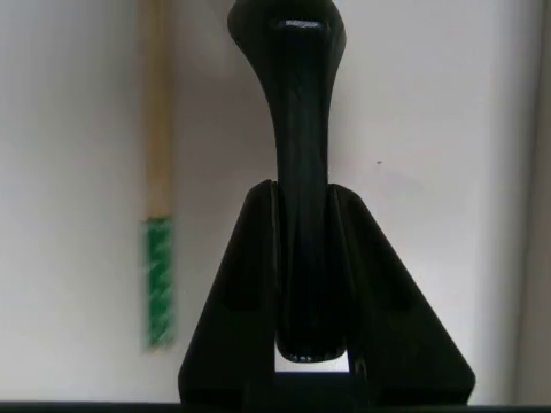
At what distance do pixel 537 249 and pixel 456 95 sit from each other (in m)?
0.102

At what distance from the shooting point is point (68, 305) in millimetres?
217

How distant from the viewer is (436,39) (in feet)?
0.732

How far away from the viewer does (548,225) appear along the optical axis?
206 millimetres

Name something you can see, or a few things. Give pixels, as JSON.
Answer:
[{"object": "black spoon", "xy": [297, 103]}]

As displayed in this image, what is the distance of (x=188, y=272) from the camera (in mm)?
222

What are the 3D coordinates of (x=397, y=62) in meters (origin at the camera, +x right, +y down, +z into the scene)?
(0.073, -0.086, 0.223)

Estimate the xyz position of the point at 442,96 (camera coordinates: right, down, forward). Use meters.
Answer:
(0.102, -0.067, 0.227)

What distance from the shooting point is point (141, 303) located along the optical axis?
222mm

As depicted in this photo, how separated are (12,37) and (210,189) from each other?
0.438 ft

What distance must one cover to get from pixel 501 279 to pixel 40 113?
0.293 m

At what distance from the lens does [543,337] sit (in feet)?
0.686

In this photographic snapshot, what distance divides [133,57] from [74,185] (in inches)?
3.16

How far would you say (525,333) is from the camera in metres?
0.223

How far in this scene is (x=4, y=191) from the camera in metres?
0.207
